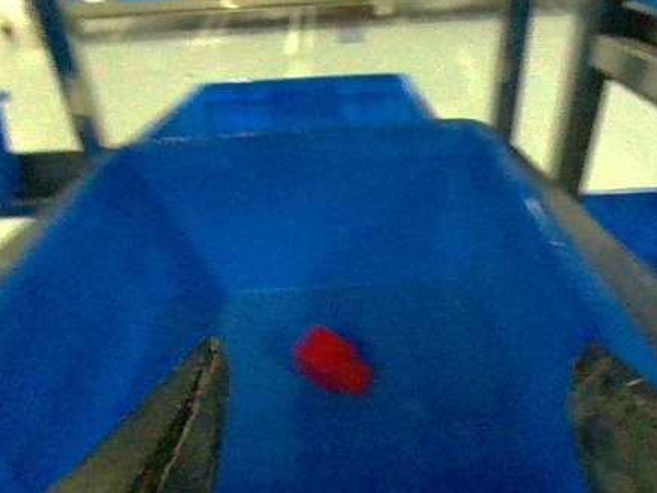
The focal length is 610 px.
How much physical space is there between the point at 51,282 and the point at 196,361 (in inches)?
12.59

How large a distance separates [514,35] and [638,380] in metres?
0.864

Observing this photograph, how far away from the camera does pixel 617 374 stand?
88mm

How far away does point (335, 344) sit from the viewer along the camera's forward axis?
1.588 ft

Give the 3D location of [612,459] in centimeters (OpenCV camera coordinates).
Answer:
(4.1, 3.1, 8.7)

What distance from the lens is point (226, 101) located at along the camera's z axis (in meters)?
0.926

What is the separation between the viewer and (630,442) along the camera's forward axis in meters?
0.083

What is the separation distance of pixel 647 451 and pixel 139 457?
0.212 feet

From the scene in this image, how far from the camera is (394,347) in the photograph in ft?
1.694

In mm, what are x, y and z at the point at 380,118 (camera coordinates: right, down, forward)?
(80, -198, 940)

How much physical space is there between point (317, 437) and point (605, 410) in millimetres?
376

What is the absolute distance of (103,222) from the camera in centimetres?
46.2

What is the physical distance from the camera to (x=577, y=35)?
833mm

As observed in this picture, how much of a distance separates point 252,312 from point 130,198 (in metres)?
0.152

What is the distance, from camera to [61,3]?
0.830 meters

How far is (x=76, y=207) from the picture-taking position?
0.428 metres

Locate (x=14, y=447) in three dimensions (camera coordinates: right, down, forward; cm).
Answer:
(-16.3, 10.4, 31.5)

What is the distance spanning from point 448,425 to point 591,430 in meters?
0.361
